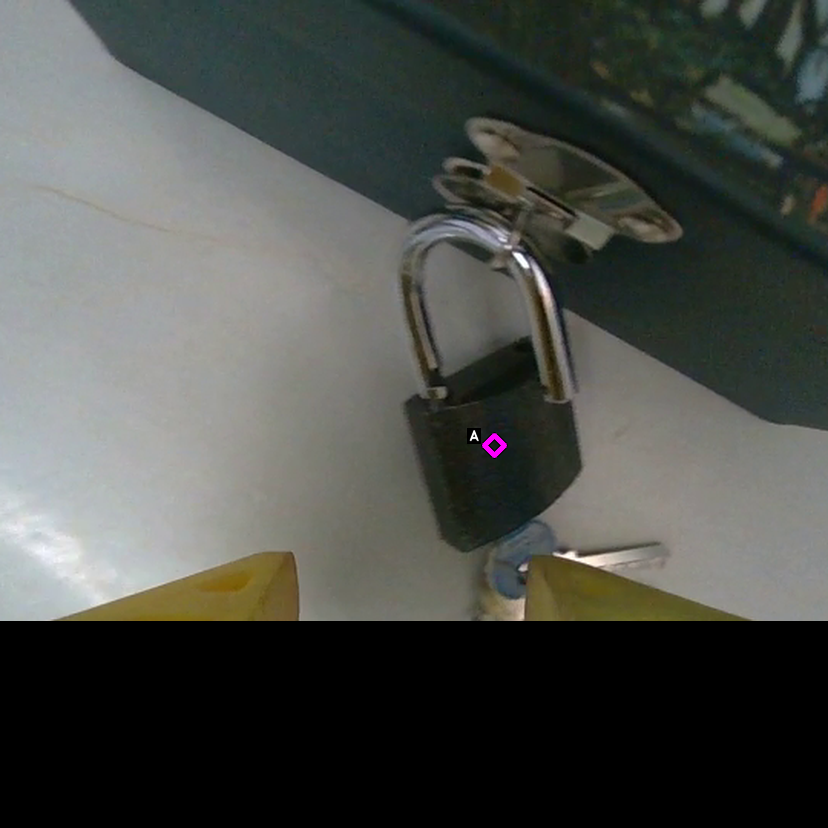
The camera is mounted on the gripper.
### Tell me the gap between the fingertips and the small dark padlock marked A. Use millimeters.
The fingertips are 25 mm from the small dark padlock marked A.

